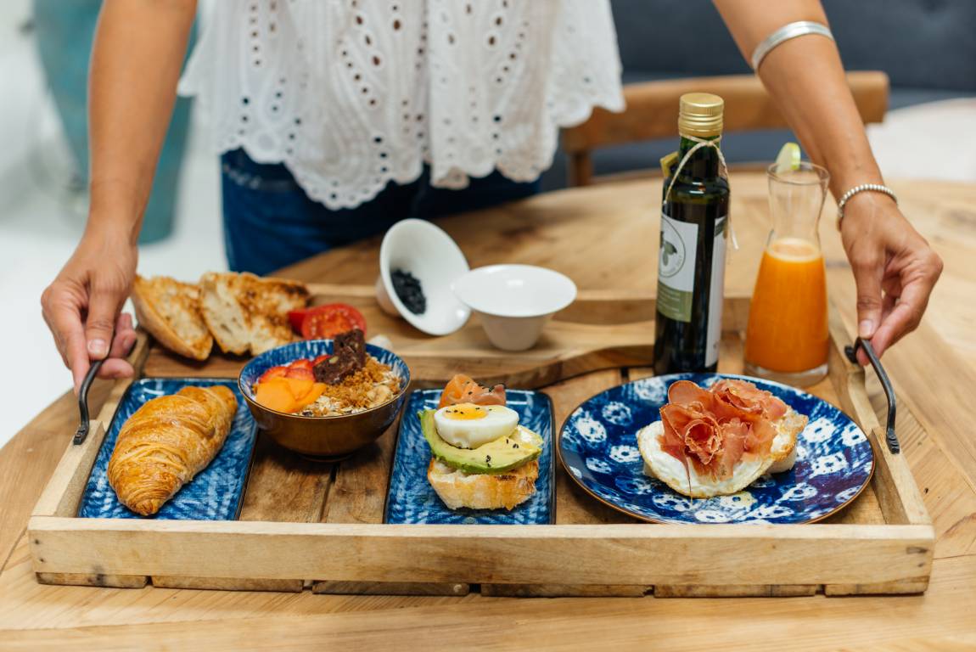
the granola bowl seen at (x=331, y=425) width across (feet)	0.4
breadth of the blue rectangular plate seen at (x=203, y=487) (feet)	0.4
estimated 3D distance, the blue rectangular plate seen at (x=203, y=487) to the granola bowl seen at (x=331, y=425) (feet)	0.4
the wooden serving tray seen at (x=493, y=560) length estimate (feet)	2.1
